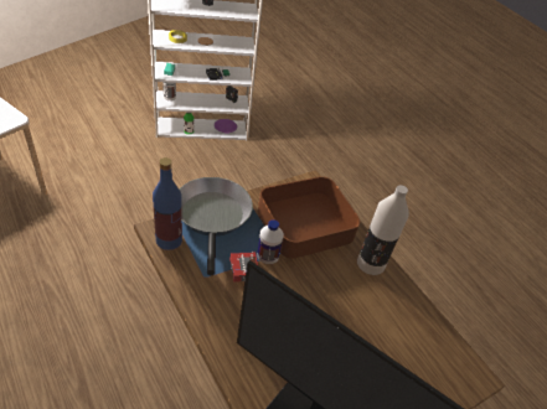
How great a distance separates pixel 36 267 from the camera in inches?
94.54

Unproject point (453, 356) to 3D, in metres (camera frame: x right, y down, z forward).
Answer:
(0.487, 0.411, 1.351)

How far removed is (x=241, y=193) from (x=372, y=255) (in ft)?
1.539

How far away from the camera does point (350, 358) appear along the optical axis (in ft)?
3.137

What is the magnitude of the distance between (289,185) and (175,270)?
463mm

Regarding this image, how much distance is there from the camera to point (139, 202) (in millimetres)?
2771

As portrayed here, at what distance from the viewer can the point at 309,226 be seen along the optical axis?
162.8cm

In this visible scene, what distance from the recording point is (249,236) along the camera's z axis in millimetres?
1571

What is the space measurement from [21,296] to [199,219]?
46.21 inches

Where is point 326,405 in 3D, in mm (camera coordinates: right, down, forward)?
(118, 446, 1108)

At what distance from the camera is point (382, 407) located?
0.973 metres

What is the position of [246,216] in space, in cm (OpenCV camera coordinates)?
(-8.4, 3.7, 159.2)

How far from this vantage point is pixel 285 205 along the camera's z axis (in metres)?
1.683

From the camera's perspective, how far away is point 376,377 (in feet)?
3.066

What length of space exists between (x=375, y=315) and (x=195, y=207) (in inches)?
25.33

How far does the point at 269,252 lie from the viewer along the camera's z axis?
146.3cm
